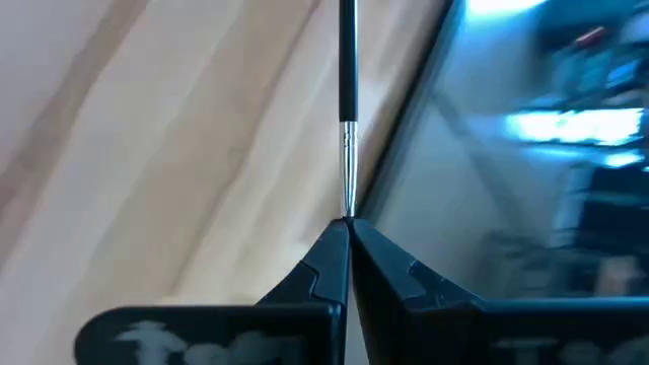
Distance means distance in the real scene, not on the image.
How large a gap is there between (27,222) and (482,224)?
2504 mm

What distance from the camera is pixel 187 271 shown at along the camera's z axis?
22.7cm

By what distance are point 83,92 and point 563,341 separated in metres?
0.22

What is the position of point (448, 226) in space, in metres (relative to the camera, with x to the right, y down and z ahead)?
(0.773, 0.279, 2.021)

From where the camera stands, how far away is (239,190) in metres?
0.24

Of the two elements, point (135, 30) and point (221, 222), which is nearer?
point (135, 30)

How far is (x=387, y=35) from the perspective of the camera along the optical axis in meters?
0.32

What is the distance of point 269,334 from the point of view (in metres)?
0.03

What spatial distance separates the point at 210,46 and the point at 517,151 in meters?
2.75

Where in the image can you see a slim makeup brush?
(347, 81)

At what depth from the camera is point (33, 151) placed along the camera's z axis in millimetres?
166

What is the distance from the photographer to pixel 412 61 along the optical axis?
352mm

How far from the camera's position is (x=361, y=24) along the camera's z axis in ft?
0.98

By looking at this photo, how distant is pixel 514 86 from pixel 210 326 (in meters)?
2.79

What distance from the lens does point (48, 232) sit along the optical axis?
17.5 cm

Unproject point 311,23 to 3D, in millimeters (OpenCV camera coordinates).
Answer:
(-9, -125, 262)

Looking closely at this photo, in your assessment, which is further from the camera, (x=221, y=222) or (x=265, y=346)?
(x=221, y=222)

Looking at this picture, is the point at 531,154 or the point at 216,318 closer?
the point at 216,318
